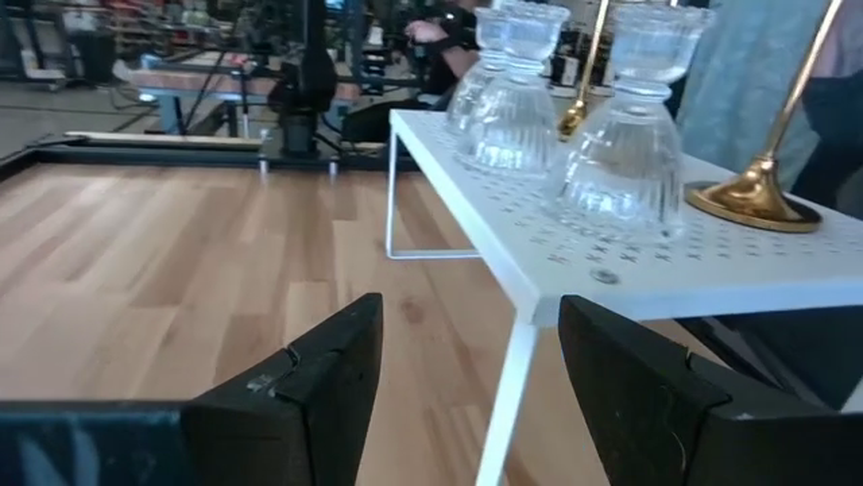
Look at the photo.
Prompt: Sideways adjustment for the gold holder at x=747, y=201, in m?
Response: Right: 0.157 metres

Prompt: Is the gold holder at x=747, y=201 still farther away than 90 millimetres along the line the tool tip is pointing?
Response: Yes

